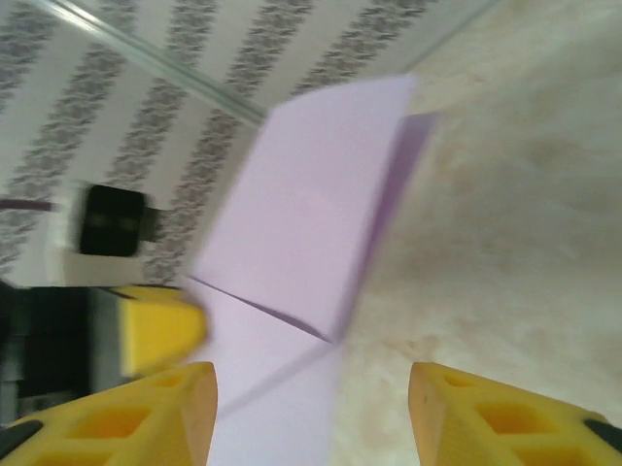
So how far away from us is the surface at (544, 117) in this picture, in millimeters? 326 mm
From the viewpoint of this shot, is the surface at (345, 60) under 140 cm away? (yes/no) yes
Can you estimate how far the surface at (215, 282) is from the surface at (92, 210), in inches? 3.8 in
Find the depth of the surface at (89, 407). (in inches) 2.7 in
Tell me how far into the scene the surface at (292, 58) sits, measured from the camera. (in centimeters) 72.6 cm
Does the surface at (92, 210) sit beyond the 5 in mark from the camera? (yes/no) yes
